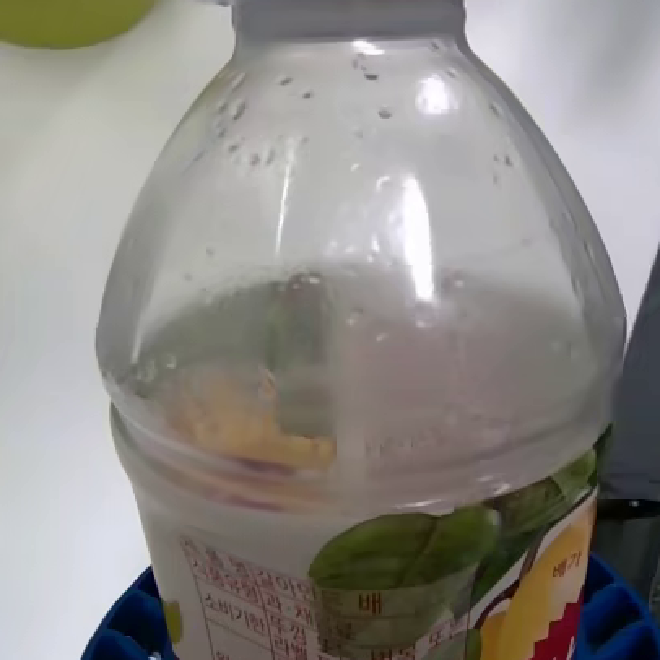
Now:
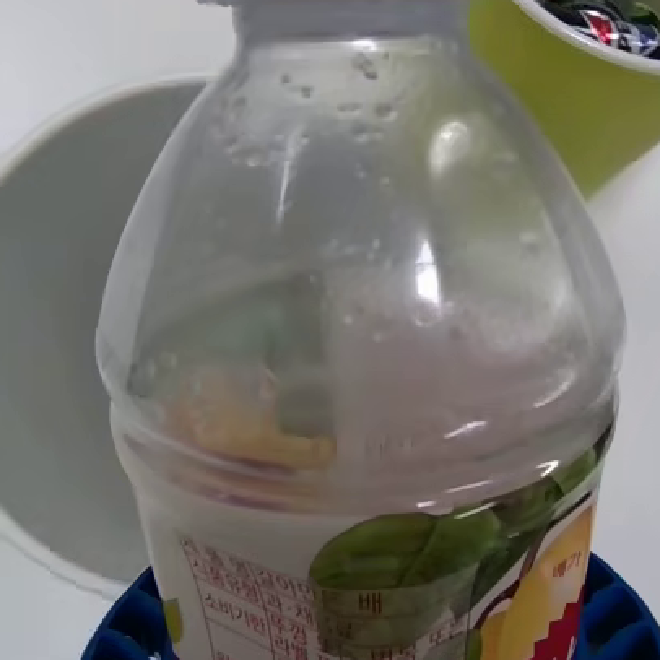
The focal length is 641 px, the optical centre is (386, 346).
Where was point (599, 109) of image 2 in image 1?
out of view
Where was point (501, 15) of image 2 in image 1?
out of view
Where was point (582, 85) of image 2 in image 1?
out of view
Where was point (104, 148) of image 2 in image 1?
out of view
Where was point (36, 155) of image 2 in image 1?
out of view
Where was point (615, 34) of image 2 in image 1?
out of view
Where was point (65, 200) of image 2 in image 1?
out of view
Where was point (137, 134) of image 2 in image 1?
out of view
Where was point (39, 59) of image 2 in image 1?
out of view
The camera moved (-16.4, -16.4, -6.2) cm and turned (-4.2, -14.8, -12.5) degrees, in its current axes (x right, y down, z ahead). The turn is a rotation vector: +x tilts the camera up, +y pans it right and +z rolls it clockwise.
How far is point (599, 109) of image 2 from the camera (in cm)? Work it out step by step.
Same point in image 1: out of view, so can't triangulate
Depth ≈ 32.5 cm
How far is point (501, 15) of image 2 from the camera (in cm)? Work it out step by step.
Same point in image 1: out of view, so can't triangulate
Depth ≈ 29.9 cm
